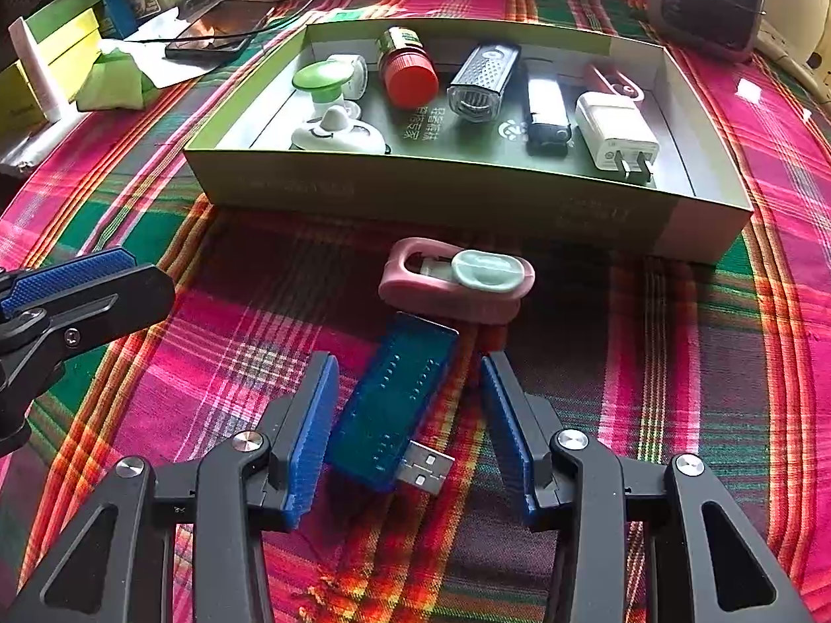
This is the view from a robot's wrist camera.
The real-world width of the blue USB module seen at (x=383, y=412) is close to 21 millimetres.
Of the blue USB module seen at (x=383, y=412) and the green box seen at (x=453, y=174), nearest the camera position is the blue USB module.
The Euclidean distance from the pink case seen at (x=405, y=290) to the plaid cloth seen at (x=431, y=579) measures 91 millimetres.
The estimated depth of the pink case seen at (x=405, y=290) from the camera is 130 millimetres.
